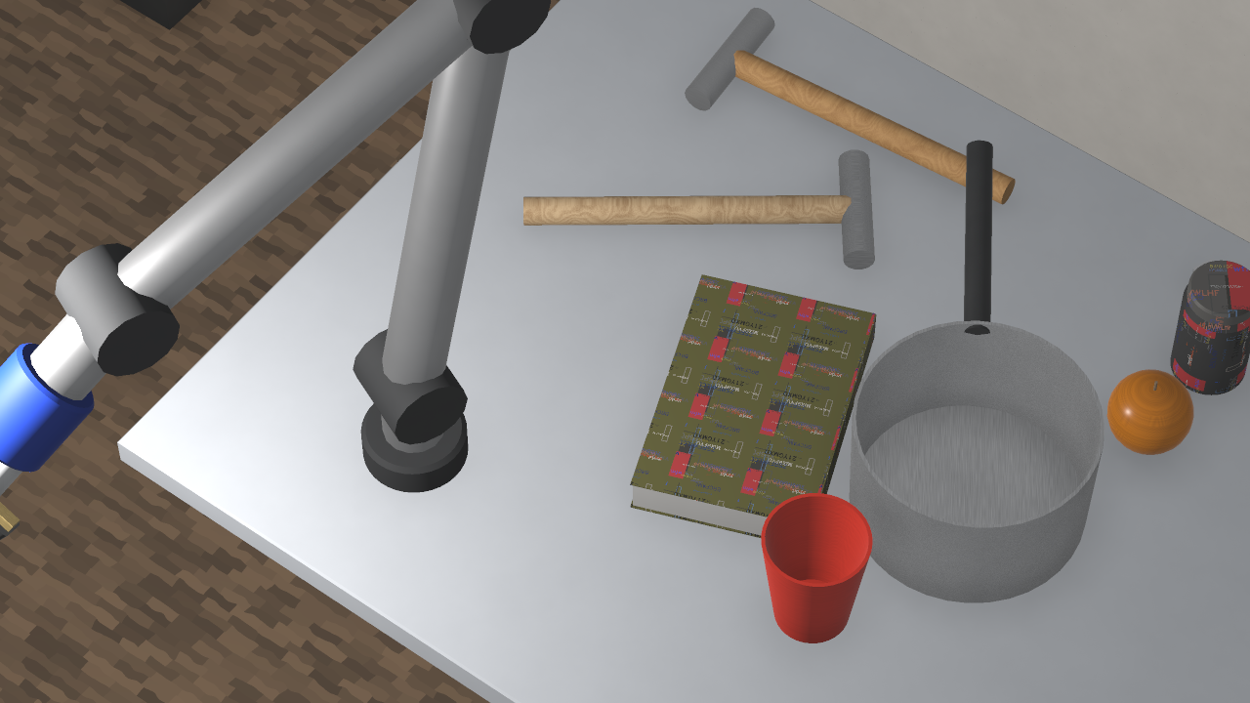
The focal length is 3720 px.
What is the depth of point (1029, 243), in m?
3.201
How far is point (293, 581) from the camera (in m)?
3.973
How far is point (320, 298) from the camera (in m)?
3.169
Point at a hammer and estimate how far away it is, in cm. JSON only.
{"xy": [822, 103], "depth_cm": 326.3}
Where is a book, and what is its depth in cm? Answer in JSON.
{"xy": [751, 405], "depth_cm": 306.1}
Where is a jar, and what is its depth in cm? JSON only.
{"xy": [1213, 329], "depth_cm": 303.0}
